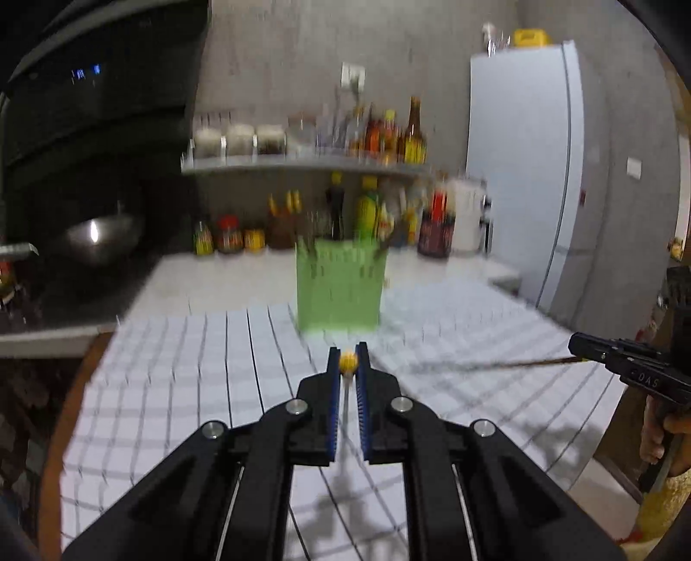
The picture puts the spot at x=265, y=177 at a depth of 75.7 cm.
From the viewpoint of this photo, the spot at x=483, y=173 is 91.6 cm away.
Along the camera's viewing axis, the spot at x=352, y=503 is 18.2 cm out.
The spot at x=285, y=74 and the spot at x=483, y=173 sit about 84.0 cm from each other.
